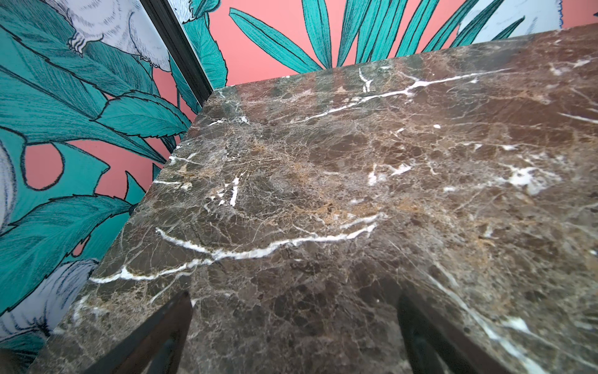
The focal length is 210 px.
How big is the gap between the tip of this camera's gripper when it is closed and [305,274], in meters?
0.076

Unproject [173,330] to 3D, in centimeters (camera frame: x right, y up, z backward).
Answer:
(-4.5, -5.3, -7.9)

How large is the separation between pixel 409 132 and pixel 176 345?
25.8 centimetres

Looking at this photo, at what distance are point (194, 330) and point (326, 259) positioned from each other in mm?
113

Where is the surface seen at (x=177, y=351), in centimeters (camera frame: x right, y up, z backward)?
(-4.5, -6.3, -8.2)

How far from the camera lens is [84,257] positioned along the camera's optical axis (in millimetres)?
258

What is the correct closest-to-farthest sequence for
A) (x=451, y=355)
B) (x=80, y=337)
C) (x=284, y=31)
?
1. (x=451, y=355)
2. (x=80, y=337)
3. (x=284, y=31)

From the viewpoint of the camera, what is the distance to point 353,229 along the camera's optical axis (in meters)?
0.180

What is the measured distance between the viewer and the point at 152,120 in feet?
1.176

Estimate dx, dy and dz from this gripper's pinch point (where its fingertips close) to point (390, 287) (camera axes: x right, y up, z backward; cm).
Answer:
(7.0, -2.0, -5.4)

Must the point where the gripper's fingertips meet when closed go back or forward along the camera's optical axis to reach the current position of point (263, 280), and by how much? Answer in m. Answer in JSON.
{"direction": "forward", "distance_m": 0.078}

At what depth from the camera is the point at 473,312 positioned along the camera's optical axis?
13.0cm

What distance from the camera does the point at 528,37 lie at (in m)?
0.289

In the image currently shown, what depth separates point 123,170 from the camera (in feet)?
1.009

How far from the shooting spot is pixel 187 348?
0.154 m

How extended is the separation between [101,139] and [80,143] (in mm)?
25

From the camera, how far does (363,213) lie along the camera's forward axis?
18.7cm

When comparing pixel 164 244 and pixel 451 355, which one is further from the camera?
pixel 164 244

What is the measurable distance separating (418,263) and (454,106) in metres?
0.188

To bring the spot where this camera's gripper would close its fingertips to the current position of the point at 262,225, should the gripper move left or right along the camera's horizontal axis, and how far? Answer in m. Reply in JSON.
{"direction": "left", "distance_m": 0.029}

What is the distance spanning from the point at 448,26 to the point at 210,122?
0.411 m

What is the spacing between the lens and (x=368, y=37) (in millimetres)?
361

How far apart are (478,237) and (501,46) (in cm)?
29.7

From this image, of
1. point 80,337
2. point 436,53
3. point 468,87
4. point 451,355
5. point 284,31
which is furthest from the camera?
point 284,31

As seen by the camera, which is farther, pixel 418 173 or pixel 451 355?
pixel 418 173

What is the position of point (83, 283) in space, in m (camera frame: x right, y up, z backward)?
(-0.256, -0.118, -0.256)

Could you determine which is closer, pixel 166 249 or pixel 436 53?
pixel 166 249
